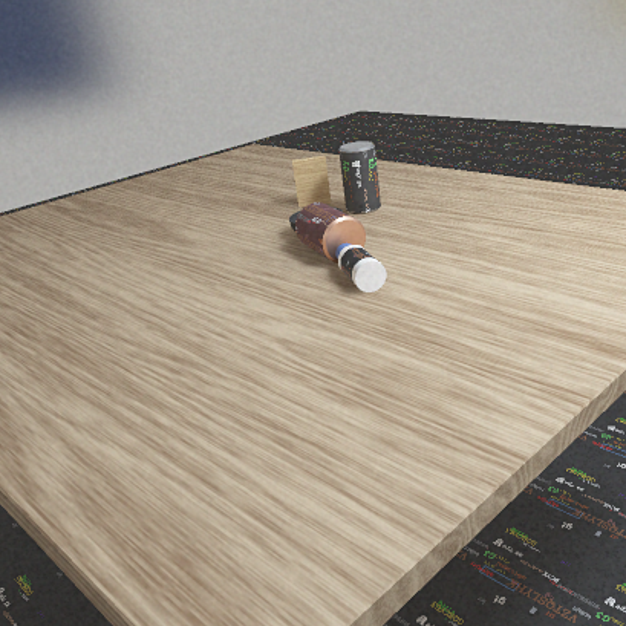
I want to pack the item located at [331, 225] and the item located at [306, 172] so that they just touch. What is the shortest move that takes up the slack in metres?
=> 0.219
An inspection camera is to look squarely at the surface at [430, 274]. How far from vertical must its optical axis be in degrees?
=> 0
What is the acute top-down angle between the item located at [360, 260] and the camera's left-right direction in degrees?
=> 74
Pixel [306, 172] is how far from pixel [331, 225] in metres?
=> 0.339
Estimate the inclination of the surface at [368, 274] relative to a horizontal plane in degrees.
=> 89
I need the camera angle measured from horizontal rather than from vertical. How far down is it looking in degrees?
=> 25
